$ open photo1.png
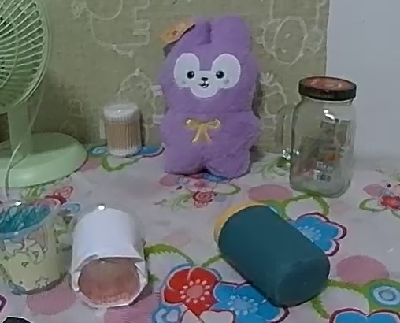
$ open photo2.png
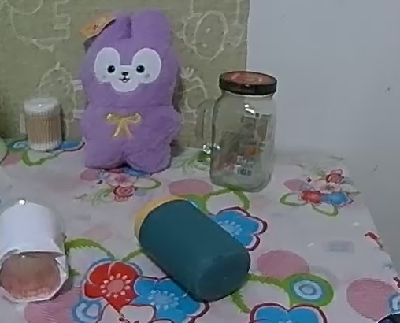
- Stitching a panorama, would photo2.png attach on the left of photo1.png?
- no
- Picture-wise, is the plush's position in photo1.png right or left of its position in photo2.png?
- right
